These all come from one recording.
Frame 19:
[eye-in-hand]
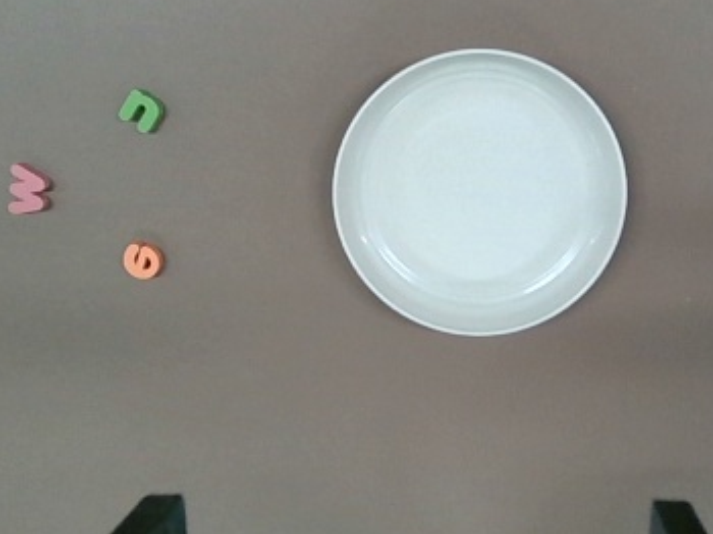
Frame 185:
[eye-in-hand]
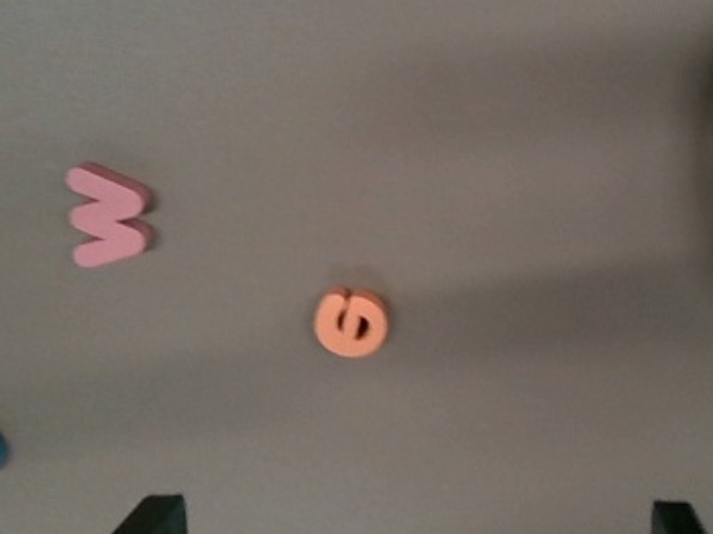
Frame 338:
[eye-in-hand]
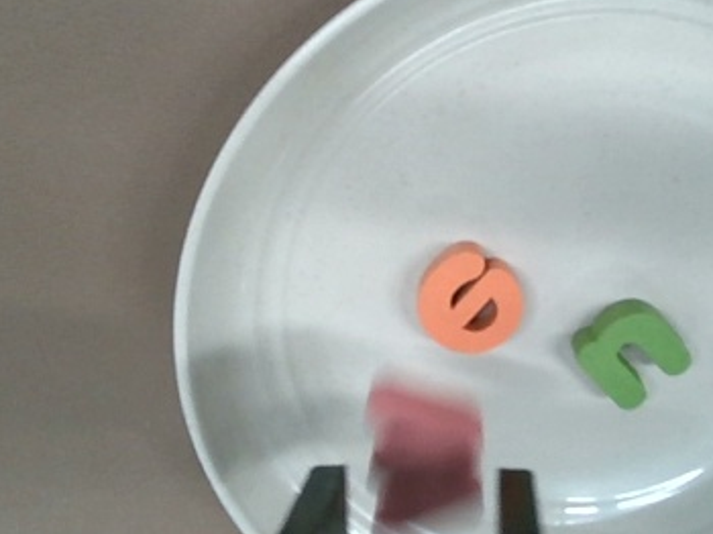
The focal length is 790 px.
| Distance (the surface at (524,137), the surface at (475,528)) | 11.4 centimeters |
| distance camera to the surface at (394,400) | 20.7 centimeters |
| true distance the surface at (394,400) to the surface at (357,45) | 9.2 centimeters |
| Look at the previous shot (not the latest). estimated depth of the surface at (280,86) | 26.7 centimeters |
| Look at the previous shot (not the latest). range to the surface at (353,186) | 27.9 centimeters |
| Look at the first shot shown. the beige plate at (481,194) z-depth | 54.5 centimeters |
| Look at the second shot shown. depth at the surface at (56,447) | 33.2 centimeters |
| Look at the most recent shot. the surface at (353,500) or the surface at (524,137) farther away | the surface at (353,500) |
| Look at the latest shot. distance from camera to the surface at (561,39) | 16.9 centimeters |
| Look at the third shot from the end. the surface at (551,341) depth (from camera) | 57.4 centimeters |
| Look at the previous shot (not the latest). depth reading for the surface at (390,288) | 29.3 centimeters |
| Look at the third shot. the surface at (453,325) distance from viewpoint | 19.4 centimeters |
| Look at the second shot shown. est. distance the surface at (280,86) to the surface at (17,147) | 9.2 centimeters |
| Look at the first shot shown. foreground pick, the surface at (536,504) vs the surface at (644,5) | the surface at (644,5) |
